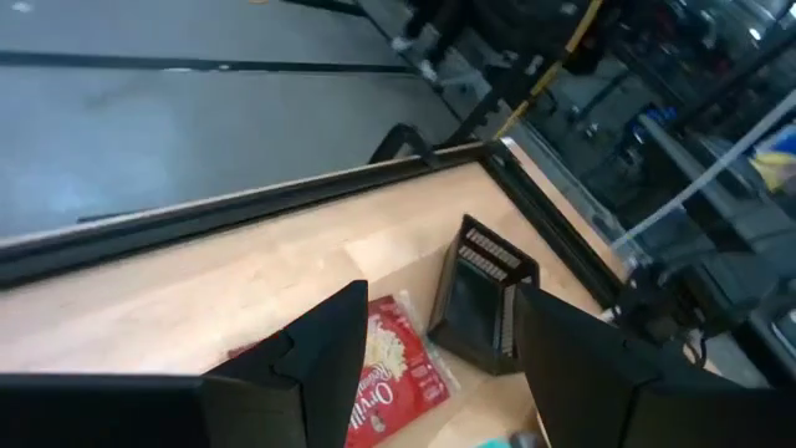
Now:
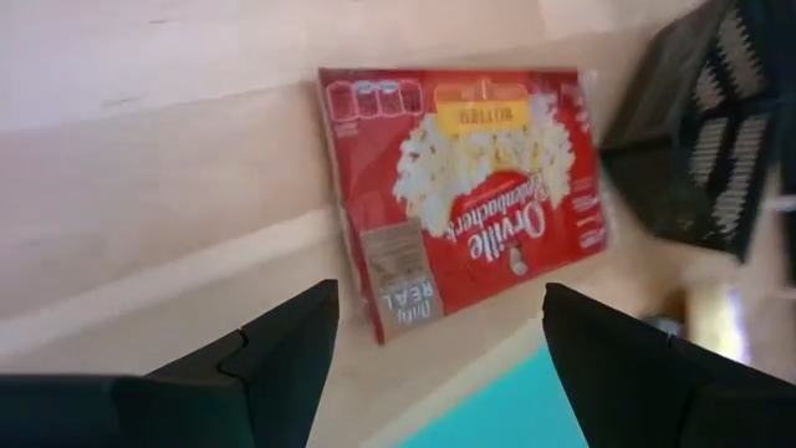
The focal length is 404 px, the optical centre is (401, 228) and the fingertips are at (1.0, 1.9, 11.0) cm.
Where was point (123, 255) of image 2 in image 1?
out of view
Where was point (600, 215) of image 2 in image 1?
[436, 375]
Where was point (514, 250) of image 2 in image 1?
[373, 417]
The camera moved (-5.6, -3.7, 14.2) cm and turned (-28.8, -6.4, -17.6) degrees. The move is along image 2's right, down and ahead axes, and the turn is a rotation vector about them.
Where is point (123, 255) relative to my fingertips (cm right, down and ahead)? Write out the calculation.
Same point in image 1: out of view, so can't triangulate
Estimated depth: about 12.0 cm
Right of the camera = (x - centre x) * depth / focal length = (123 - 401) * 12.0 / 404 = -8.3 cm
Down from the camera = (y - centre y) * depth / focal length = (255 - 228) * 12.0 / 404 = 0.8 cm
From the fingertips = (right, down, depth) - fingertips = (-8.3, 0.8, 12.0) - (1.0, 1.9, 11.0) = (-9.3, -1.1, 1.0) cm
Between the fingers? no
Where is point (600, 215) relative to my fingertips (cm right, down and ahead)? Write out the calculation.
Same point in image 1: (436, 375)
Lens distortion: small
With the camera's turn undone = (436, 375) rotated by (28.8, 6.4, 17.6) degrees = (465, 179)
Shift in x = 465 - 600 = -135 px
Pixels from centre = 465 - 401 = 64 px
Depth = (focal length * move right - pixels from centre * move ahead) / shift = (404 * (-5.6) - 64 * 14.2) / (-135) = (-2262.4 - 908.8) / (-135) = -3171.2 / (-135) = 23.5 cm
Right of the camera = (x - centre x) * depth / focal length = (600 - 401) * 23.5 / 404 = 11.6 cm
Down from the camera = (y - centre y) * depth / focal length = (215 - 228) * 23.5 / 404 = -0.8 cm
From the fingertips = (right, down, depth) - fingertips = (11.6, -0.8, 23.5) - (1.0, 1.9, 11.0) = (10.6, -2.7, 12.5) cm
Between the fingers? no
